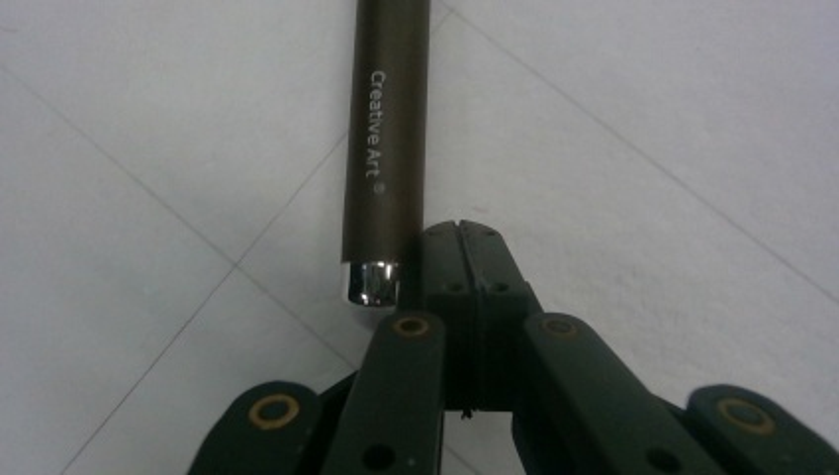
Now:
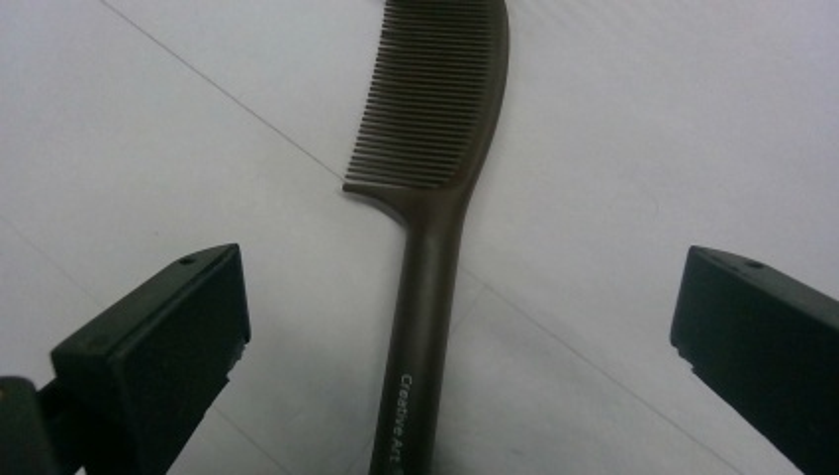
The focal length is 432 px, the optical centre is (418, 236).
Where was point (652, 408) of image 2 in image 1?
[652, 164]
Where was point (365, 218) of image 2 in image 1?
out of view
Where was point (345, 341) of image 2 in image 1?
[269, 76]
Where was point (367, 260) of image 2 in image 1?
out of view
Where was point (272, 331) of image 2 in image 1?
[177, 64]
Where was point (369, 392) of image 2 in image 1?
[297, 138]
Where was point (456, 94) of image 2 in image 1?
out of view
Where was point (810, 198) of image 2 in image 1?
out of view
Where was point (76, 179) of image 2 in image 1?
out of view
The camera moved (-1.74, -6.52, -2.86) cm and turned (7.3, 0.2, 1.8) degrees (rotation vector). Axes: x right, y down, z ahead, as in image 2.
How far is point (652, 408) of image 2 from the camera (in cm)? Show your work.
In image 1: (652, 164)
Lens distortion: small
Corrected for the turn = (652, 164) rotated by (-7.3, -0.2, -1.8) degrees = (645, 213)
Parallax in y = 213 − 408 = -195 px
Pixels from centre = 213 − 236 = -23 px
Depth = (focal length × move down − pixels from centre × move ahead) / parallax = (432 × (-6.52) − (-23) × (-2.86)) / (-195) = (-2816.64 − 65.78) / (-195) = -2882.42 / (-195) = 14.8 cm
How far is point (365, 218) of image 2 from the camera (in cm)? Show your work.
In image 1: out of view, so can't triangulate
Estimated depth ≈ 16.1 cm
